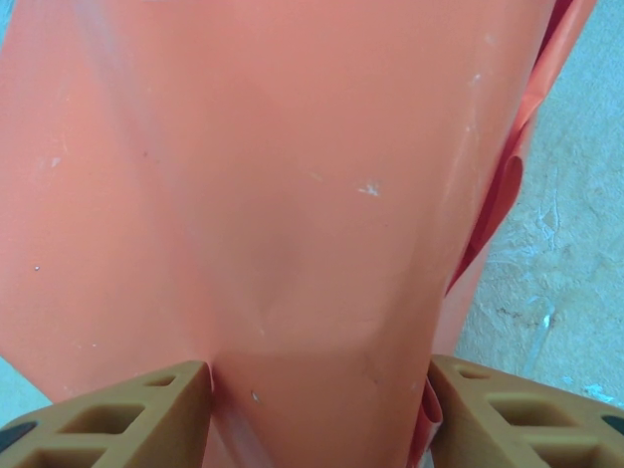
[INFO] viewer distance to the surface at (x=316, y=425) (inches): 2.9
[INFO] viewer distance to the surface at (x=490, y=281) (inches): 5.2
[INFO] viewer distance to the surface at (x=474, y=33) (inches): 2.6
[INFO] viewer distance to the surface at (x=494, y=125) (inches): 2.6
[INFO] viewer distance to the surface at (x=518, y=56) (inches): 2.6
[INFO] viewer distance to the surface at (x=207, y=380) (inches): 3.6
